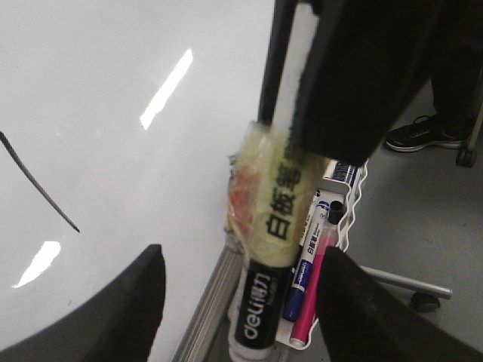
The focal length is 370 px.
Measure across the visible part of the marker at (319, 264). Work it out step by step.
Physical size ≈ 16.5 cm
Opposite edges: (296, 346), (338, 202)
Apparent size = √((338 - 296)² + (346 - 202)²) = 150 px
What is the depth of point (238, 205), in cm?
9.1
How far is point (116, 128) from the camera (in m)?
0.23
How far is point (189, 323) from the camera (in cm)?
22.4
